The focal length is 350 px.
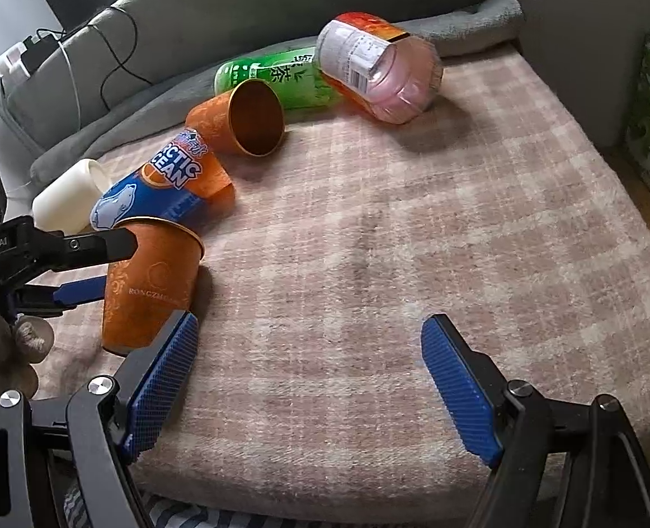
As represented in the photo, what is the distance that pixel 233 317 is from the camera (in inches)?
8.72

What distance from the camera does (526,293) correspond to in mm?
169

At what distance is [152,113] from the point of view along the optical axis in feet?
1.304

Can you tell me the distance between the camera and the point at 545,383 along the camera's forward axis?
0.142 metres

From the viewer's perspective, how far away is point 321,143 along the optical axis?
0.968 ft

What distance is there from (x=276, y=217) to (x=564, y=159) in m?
0.226

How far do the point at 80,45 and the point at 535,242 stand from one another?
1.952ft

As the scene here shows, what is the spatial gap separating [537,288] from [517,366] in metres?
0.046

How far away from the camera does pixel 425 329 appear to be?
0.389ft

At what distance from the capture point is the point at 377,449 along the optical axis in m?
0.154

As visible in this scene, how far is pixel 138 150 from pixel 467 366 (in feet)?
1.594

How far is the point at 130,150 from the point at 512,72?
1.647ft

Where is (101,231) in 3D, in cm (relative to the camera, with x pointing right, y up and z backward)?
(-12.3, 1.5, -16.2)

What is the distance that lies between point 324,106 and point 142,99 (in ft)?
0.942

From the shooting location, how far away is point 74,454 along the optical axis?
5.0 cm

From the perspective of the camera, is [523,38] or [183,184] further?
[523,38]

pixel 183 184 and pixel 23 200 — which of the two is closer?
pixel 183 184

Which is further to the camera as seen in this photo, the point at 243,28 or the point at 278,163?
the point at 243,28

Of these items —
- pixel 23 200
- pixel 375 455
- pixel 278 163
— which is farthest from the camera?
pixel 23 200

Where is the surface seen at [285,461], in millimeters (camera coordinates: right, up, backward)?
(-20, -106, -162)

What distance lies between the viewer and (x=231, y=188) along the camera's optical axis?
29.9 centimetres

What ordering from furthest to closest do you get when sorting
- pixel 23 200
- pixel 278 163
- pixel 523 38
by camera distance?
pixel 23 200 → pixel 523 38 → pixel 278 163

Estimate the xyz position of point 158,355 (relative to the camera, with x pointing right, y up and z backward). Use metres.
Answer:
(-0.047, -0.027, -0.089)
